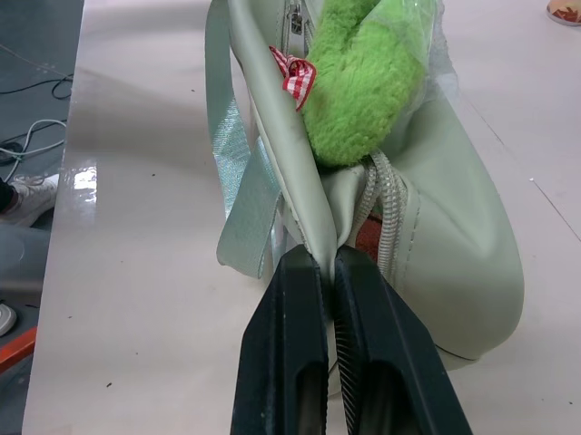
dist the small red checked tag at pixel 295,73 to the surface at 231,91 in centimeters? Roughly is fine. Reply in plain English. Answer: Roughly 9 cm.
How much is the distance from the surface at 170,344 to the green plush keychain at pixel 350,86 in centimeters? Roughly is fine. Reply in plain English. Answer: The distance is about 18 cm.
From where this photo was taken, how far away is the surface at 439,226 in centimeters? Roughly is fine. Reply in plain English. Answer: Roughly 10 cm from the viewpoint.
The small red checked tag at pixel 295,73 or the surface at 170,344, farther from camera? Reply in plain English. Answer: It would be the surface at 170,344.
